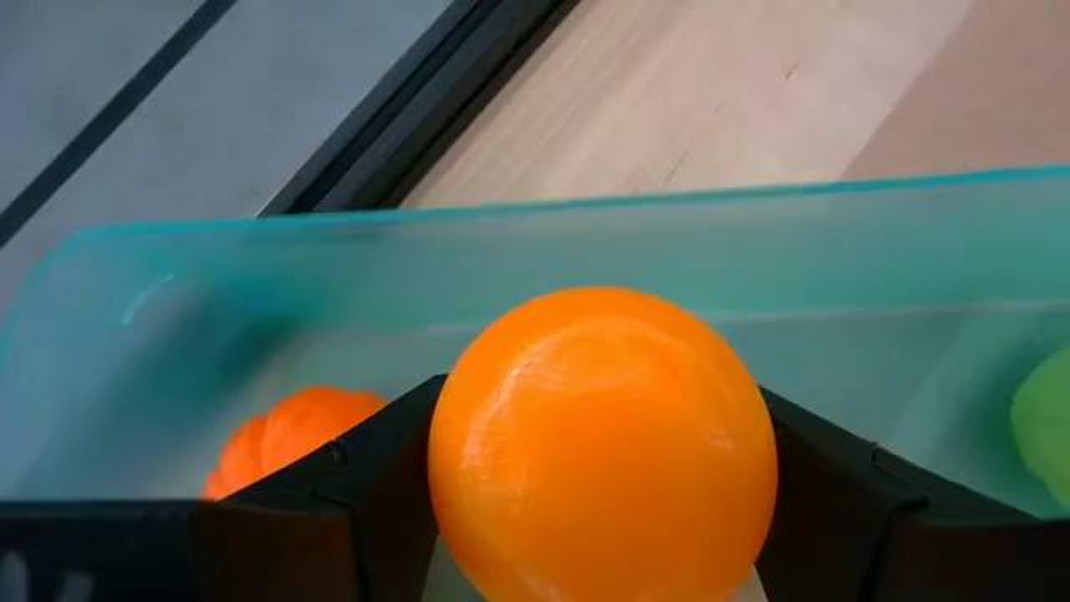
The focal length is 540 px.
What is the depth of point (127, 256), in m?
0.105
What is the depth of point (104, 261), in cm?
10.3
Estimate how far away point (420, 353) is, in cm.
15.3
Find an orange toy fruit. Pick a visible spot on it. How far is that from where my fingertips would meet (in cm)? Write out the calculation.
Where the fingertips would meet: pixel (590, 401), depth ≈ 11.0 cm
Orange toy fruit: pixel (604, 454), depth ≈ 6.3 cm
Ahead = object depth - fingertip depth = 6.3 - 11.0 = -4.7 cm
Right of the fingertips ≈ -0.3 cm
Down from the fingertips ≈ -0.2 cm
Total distance = sqrt(ahead^2 + right^2 + down^2) = sqrt((-4.7)^2 + (-0.3)^2 + (-0.2)^2) = 4.7 cm
